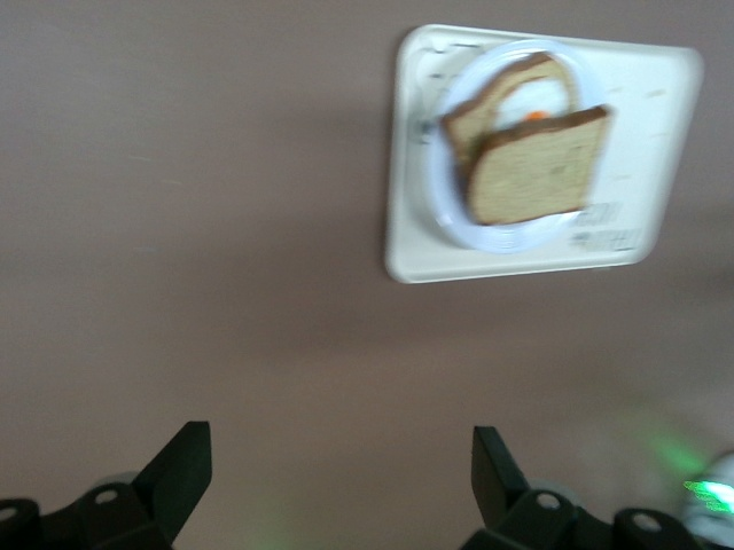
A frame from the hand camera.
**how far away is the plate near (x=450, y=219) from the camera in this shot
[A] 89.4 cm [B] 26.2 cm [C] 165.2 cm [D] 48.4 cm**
[D]

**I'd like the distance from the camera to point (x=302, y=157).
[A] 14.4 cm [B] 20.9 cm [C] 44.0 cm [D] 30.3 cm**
[C]

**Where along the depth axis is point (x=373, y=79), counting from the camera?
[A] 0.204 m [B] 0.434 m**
[B]

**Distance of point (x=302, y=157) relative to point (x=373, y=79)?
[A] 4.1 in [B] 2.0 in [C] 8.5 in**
[A]

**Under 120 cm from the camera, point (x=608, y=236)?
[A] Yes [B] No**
[A]

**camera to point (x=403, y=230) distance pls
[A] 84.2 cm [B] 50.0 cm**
[B]

